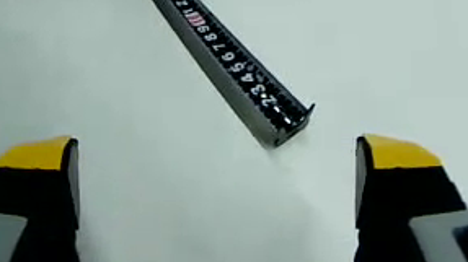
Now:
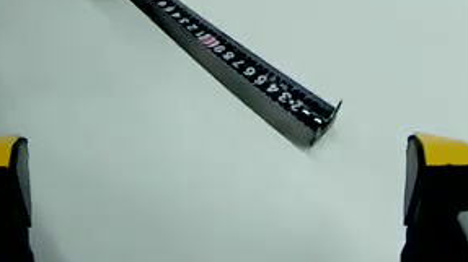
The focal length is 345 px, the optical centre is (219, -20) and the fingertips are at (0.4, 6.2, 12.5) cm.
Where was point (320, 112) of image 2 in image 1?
[291, 111]
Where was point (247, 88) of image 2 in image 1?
[221, 75]
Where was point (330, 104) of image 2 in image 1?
[302, 105]
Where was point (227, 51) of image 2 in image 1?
[210, 32]
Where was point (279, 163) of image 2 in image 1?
[244, 158]
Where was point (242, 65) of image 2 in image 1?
[221, 49]
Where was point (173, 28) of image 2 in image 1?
[163, 2]
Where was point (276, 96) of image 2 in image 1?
[249, 87]
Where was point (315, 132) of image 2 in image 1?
[279, 133]
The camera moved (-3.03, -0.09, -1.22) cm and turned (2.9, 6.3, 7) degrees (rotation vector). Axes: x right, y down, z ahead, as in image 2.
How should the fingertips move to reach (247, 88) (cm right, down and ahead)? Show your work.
Match in image 1: (221, 75)
Lens distortion: small
With the camera's turn undone = (221, 75) rotated by (-2.9, -6.3, -7) degrees = (196, 96)
Shift in x = 196 - 247 = -51 px
Pixels from centre = 196 - 219 = -23 px
Depth = (focal length * move right - pixels from centre * move ahead) / shift = (345 * (-3.03) - (-23) * (-1.22)) / (-51) = (-1045.35 - 28.06) / (-51) = -1073.41 / (-51) = 21.0 cm
Right of the camera ≈ 1.7 cm
Down from the camera ≈ 6.8 cm
Offset = (right, down, depth) - fingertips = (1.7, 6.8, 21.0) - (0.4, 6.2, 12.5) = (1.3, 0.6, 8.5) cm
Between the fingers? no
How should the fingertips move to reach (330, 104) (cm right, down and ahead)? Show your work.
Match in image 1: (302, 105)
Lens distortion: large, but it has little effect on this depth
With the camera's turn undone = (302, 105) rotated by (-2.9, -6.3, -7) degrees = (280, 113)
Shift in x = 280 - 330 = -50 px
Pixels from centre = 280 - 219 = 61 px
Depth = (focal length * move right - pixels from centre * move ahead) / shift = (345 * (-3.03) - 61 * (-1.22)) / (-50) = (-1045.35 - (-74.42)) / (-50) = -970.93 / (-50) = 19.4 cm
Right of the camera ≈ 6.8 cm
Down from the camera ≈ 7.7 cm
Offset = (right, down, depth) - fingertips = (6.8, 7.7, 19.4) - (0.4, 6.2, 12.5) = (6.4, 1.5, 6.9) cm
Between the fingers? no
